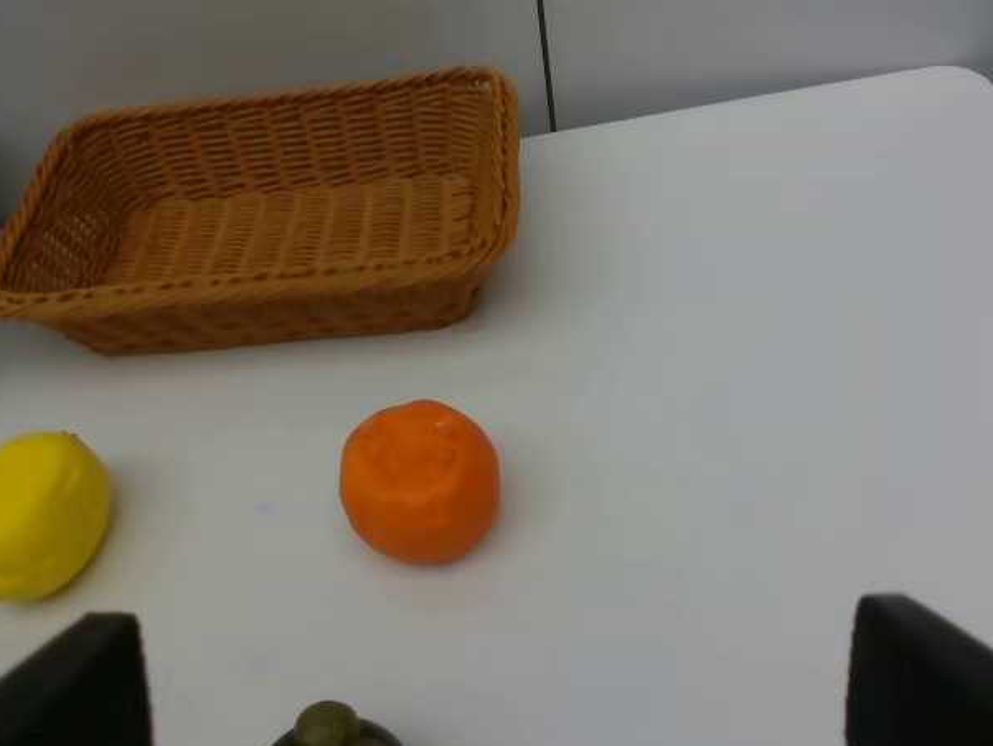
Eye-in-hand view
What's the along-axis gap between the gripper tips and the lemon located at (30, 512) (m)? 0.288
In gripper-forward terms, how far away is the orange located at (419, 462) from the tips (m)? 0.280
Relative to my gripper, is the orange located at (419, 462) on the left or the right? left
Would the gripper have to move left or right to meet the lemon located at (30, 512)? left
